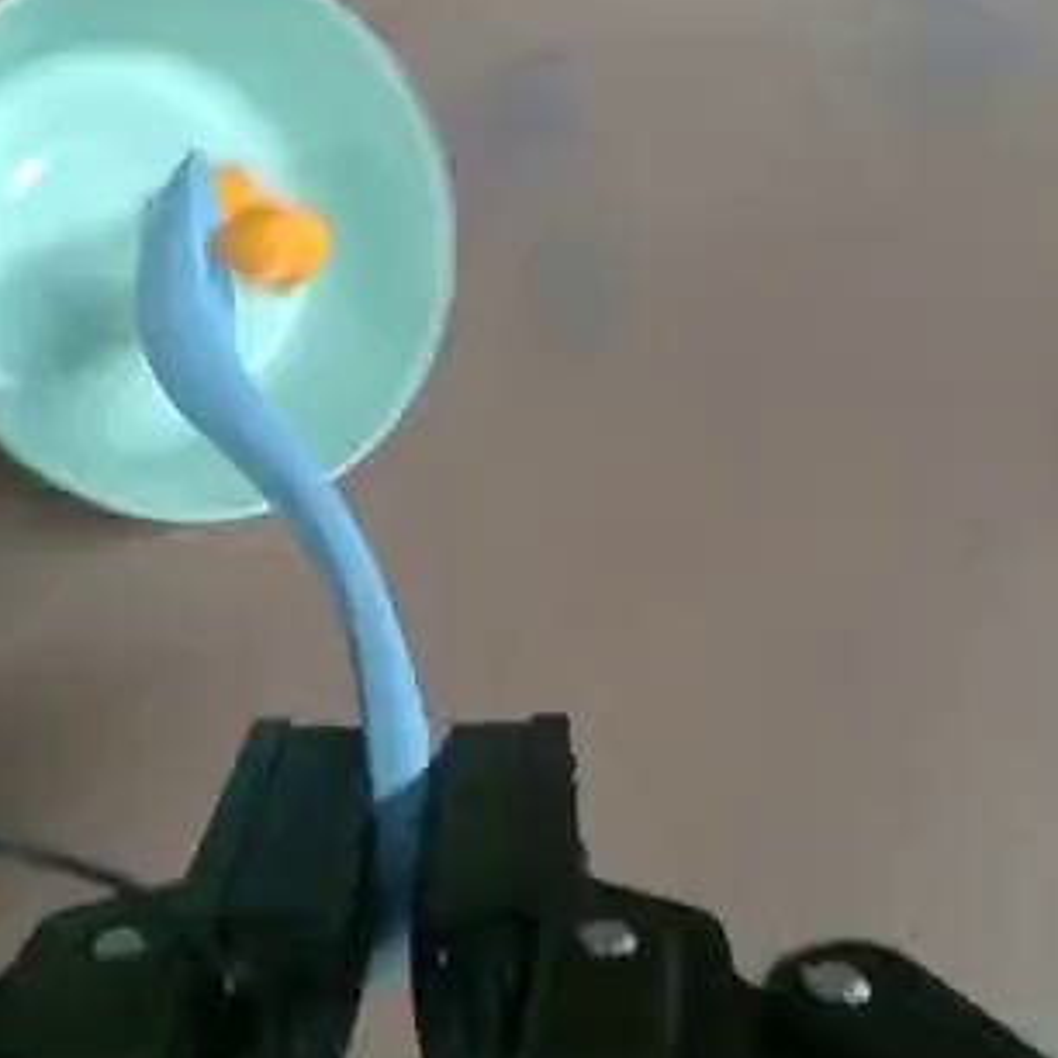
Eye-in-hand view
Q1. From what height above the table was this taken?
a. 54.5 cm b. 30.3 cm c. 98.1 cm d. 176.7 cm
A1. b

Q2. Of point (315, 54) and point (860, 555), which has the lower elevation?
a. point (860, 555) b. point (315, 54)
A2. a

